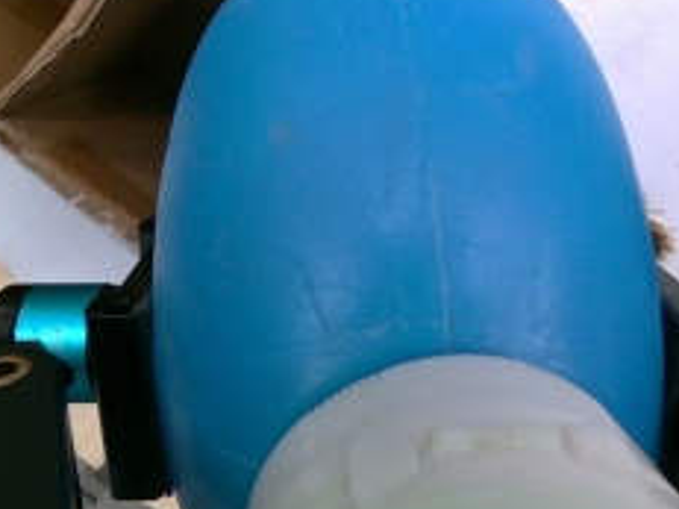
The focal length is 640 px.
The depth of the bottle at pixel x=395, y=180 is 0.073 metres.
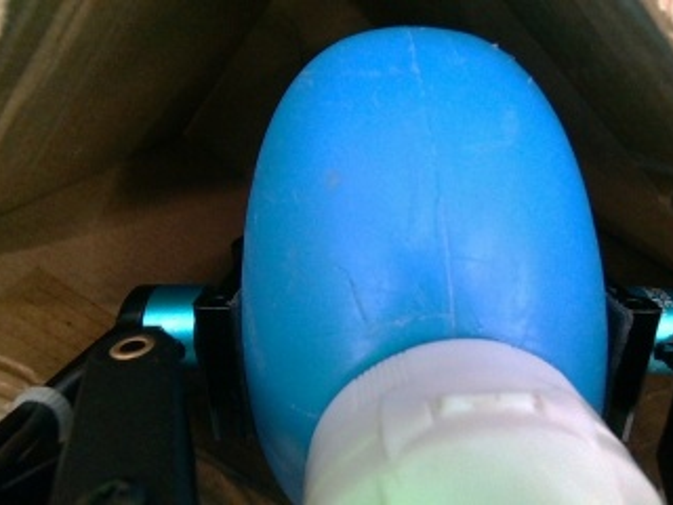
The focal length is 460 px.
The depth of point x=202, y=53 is 0.144 metres.
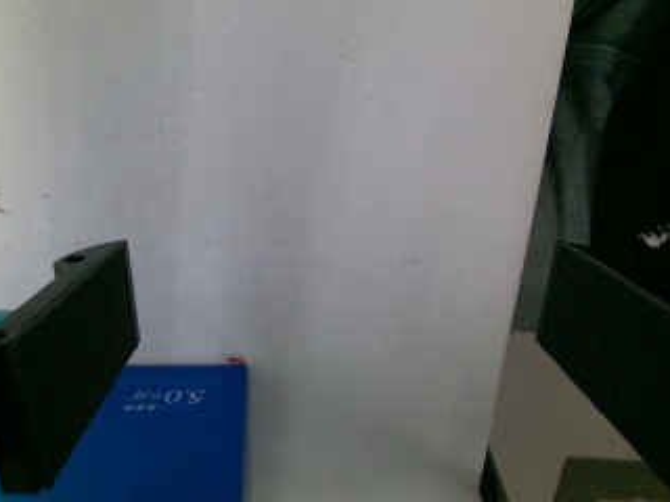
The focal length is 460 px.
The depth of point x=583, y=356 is 0.091 metres.
